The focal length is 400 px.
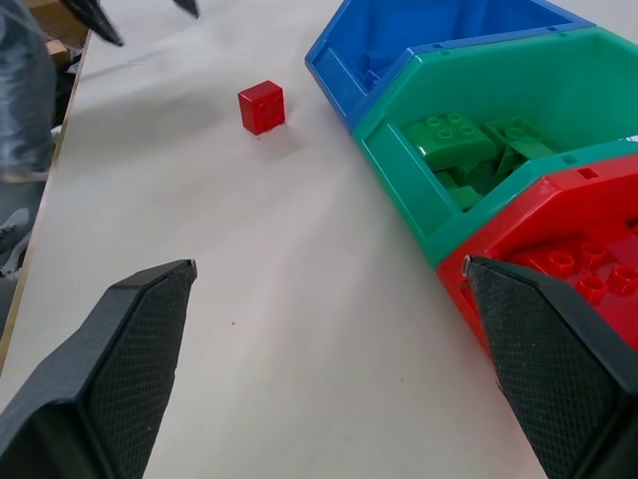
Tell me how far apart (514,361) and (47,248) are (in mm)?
266

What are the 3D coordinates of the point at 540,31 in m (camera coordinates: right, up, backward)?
(0.151, 0.137, -0.257)

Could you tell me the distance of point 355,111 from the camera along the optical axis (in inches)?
10.61

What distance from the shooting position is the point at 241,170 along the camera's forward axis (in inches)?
11.83

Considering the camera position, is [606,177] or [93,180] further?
[93,180]

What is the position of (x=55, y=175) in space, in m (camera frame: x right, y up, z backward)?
(-0.193, 0.047, -0.293)

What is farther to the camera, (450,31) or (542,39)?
(450,31)

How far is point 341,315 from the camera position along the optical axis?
219 mm

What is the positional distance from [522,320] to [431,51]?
21.1 centimetres

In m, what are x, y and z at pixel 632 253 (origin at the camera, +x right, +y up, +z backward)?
(0.145, -0.007, -0.176)

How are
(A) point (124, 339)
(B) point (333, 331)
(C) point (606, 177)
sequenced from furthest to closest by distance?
(B) point (333, 331)
(C) point (606, 177)
(A) point (124, 339)

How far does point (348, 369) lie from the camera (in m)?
0.20

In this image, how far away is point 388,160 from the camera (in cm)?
24.1

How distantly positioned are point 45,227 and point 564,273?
0.30 meters

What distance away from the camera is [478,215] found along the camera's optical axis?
0.602 ft

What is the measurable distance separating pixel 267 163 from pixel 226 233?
0.08 metres

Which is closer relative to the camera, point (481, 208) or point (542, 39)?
point (481, 208)

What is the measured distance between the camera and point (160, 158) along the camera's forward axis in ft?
1.01

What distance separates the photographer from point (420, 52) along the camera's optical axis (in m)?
0.24

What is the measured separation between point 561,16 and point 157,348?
1.112 feet

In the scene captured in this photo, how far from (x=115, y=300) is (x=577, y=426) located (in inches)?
3.15

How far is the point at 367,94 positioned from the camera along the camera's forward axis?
0.910 feet

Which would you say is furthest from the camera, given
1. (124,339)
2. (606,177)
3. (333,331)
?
(333,331)
